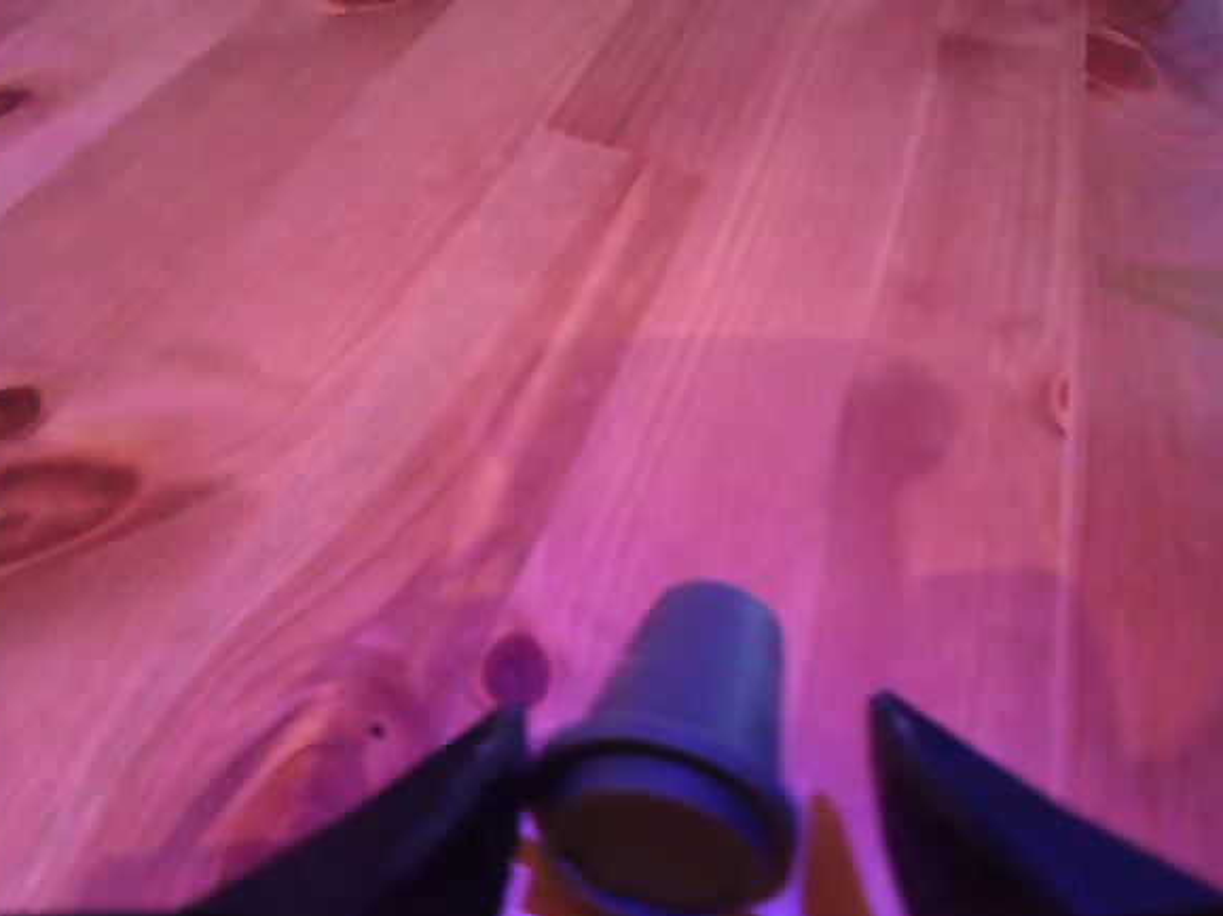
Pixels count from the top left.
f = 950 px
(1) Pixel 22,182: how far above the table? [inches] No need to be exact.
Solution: Pixel 22,182 is 0 inches above the table.
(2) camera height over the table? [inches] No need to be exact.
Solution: The lens's height over the table is 6 inches.
